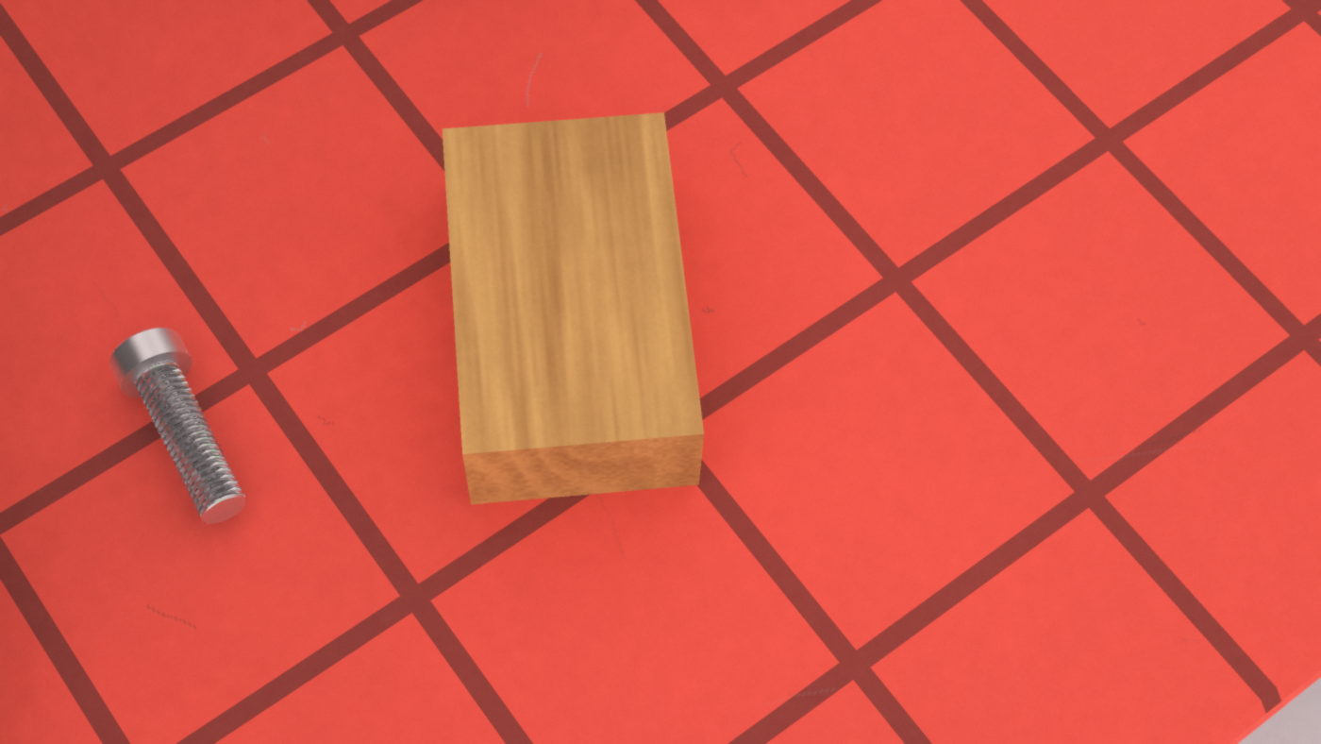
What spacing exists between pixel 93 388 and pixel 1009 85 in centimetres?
17.3

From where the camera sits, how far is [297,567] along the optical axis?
31.2 centimetres

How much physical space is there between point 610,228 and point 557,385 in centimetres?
3.0

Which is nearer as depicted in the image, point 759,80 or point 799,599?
point 799,599

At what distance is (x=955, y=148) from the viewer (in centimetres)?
35.2

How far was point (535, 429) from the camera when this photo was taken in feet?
0.99

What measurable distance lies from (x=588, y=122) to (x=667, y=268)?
31mm

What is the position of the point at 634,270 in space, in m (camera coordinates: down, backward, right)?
(-0.017, -0.315, -0.004)

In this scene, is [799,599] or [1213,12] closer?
[799,599]

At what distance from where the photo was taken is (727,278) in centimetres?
33.8

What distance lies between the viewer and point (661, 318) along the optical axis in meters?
0.31

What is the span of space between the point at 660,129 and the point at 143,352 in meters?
0.09

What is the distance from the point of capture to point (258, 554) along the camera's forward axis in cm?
31.3

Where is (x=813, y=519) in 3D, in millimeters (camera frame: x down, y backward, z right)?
(24, -318, 25)

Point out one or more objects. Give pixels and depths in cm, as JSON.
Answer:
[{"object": "block", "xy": [570, 310], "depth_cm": 31.2}]

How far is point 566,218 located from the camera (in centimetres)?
32.0

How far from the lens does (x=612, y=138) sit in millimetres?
327

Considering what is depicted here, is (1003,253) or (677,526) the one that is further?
(1003,253)
